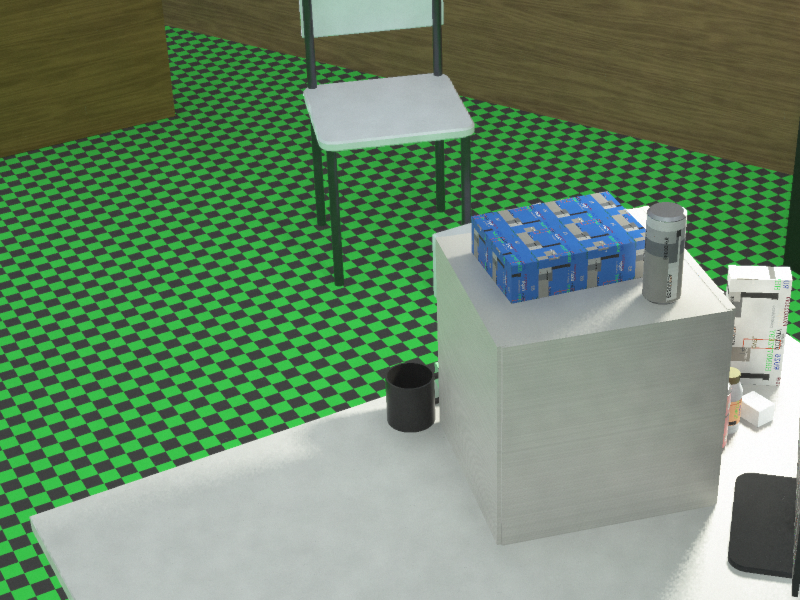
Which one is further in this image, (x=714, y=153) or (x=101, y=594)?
(x=714, y=153)

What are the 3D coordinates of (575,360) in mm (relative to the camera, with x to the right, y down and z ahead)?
(235, 81, 2010)

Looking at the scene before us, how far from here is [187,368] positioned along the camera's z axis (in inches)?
158.11

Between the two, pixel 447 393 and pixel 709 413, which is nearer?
pixel 709 413

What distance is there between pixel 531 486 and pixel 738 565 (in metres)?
0.304

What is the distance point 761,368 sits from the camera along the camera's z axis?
2448 millimetres

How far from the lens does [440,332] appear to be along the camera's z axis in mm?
2299

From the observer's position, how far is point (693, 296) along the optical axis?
81.33 inches

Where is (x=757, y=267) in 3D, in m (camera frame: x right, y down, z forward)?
(0.569, -0.052, 2.394)

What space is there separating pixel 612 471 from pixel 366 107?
2.367 meters

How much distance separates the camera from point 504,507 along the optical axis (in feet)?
6.917

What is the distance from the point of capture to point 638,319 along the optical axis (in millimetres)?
2020

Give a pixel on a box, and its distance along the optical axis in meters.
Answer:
(759, 321), 2.403 meters

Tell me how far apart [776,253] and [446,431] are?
2347 mm

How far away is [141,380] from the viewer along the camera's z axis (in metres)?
3.974

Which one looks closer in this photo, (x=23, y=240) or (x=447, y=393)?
(x=447, y=393)

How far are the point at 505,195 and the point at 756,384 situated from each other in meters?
2.416

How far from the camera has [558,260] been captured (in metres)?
2.053
